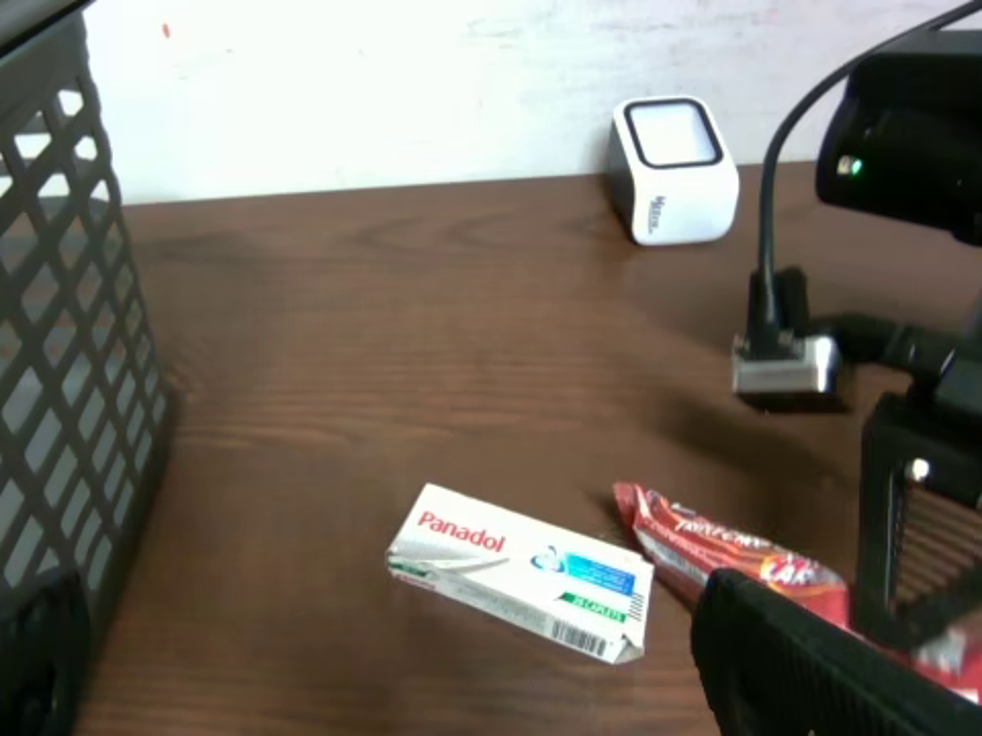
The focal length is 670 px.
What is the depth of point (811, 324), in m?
0.269
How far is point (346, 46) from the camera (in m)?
0.597
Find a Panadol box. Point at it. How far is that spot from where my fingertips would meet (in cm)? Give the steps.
Where the fingertips would meet: at (386, 604), depth ≈ 9.5 cm
Panadol box: at (541, 575), depth ≈ 33.1 cm
Forward = object depth − fingertip depth = 33.1 − 9.5 = 23.6 cm
Right of the fingertips ≈ 7.5 cm
Down from the fingertips ≈ 6.9 cm
Total distance = √(forward² + right² + down²) = √(23.6² + 7.5² + 6.9²) = 25.7 cm
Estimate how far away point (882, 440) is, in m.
0.234
